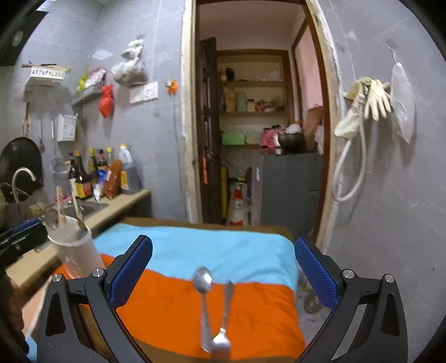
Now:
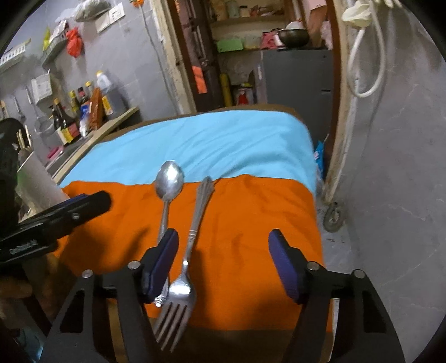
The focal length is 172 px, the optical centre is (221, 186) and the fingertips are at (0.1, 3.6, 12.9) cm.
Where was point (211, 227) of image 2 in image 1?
[235, 311]
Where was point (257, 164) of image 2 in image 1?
[261, 274]
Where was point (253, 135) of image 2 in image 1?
[259, 254]
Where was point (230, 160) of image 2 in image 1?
[244, 271]
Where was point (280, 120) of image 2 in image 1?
[276, 242]
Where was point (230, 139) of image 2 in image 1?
[244, 255]
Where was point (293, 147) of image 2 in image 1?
[284, 263]
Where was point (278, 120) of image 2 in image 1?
[275, 242]
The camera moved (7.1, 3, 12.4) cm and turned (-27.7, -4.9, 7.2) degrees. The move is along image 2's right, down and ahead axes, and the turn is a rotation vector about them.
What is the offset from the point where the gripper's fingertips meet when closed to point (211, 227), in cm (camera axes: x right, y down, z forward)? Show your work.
Match in image 1: (235, 311)
Lens distortion: too large to triangulate
Depth ~ 15.6 cm
Right of the camera = (x - centre x) * depth / focal length = (211 - 221) * 15.6 / 172 = -0.9 cm
Down from the camera = (y - centre y) * depth / focal length = (227 - 186) * 15.6 / 172 = 3.7 cm
From the fingertips = (right, down, depth) - fingertips = (-0.9, 3.7, 15.6) - (0.1, 3.6, 12.9) = (-1.0, 0.1, 2.7) cm
Is that point where the fingertips would close? no
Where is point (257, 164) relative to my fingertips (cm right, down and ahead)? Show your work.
Match in image 1: (261, 274)
Lens distortion: too large to triangulate
Depth ~ 20.0 cm
Right of the camera = (x - centre x) * depth / focal length = (257 - 221) * 20.0 / 172 = 4.2 cm
Down from the camera = (y - centre y) * depth / focal length = (164 - 186) * 20.0 / 172 = -2.6 cm
From the fingertips = (right, down, depth) - fingertips = (4.2, -2.6, 20.0) - (0.1, 3.6, 12.9) = (4.1, -6.2, 7.1) cm
Is that point where the fingertips would close? no
